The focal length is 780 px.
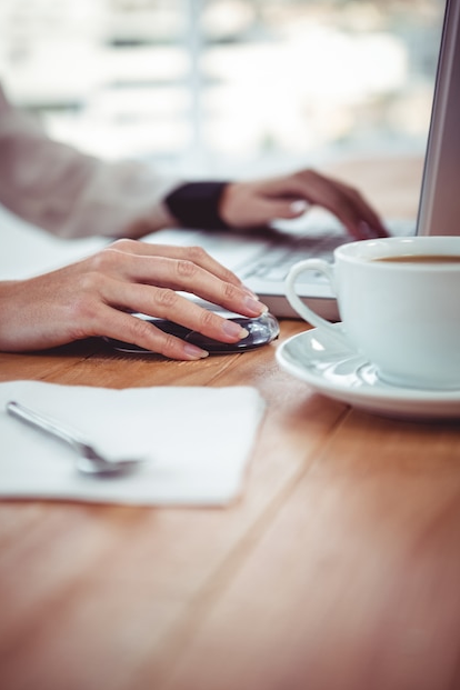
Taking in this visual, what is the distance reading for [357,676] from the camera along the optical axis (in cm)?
30

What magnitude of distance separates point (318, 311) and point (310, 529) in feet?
1.25

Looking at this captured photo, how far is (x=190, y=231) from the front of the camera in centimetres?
121

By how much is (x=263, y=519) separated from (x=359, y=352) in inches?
8.3

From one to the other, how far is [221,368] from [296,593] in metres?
0.32

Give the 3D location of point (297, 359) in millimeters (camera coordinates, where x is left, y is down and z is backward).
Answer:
(-52, 11, -603)

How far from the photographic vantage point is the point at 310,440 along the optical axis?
0.51 metres

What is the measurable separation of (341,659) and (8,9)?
13.7ft

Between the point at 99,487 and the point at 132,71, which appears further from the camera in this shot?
the point at 132,71

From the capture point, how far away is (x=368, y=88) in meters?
4.00

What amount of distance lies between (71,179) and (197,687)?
1.28 metres

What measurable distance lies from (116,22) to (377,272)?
4.05 m

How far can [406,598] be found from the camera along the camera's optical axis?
1.13 feet

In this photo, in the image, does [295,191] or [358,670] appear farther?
[295,191]

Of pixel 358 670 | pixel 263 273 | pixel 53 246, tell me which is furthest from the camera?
pixel 53 246

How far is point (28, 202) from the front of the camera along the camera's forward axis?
1.49 m

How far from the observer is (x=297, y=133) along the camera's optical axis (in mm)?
4333

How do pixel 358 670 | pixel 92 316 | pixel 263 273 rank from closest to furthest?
1. pixel 358 670
2. pixel 92 316
3. pixel 263 273

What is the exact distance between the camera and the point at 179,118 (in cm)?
433

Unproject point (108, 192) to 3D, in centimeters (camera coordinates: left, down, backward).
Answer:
(22, -27, -141)

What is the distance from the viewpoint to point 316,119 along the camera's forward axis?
4224mm

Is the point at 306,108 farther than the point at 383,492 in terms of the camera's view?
Yes

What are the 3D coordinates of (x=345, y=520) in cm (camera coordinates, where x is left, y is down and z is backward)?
(-6, 9, -41)
